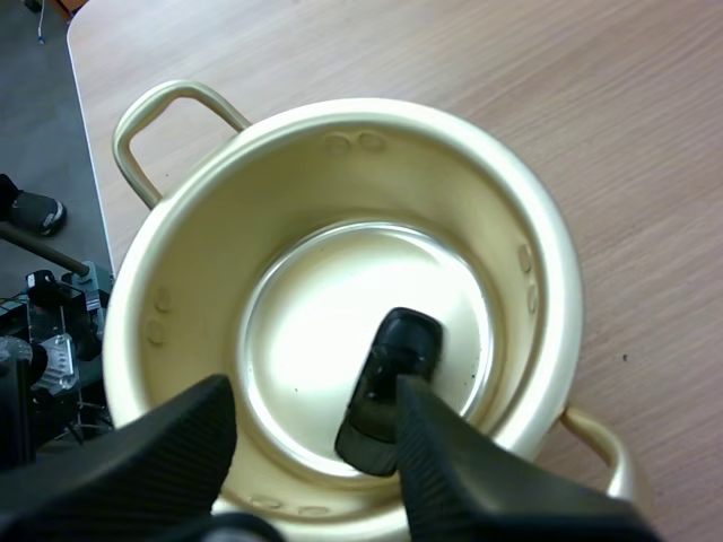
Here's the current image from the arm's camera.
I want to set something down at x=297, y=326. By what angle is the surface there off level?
about 4 deg
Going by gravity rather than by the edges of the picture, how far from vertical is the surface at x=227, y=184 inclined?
about 14 deg
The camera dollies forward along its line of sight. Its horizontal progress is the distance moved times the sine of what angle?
about 27 deg
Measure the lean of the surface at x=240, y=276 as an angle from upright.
about 18 deg
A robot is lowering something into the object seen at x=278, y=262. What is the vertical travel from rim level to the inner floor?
about 2.7 inches
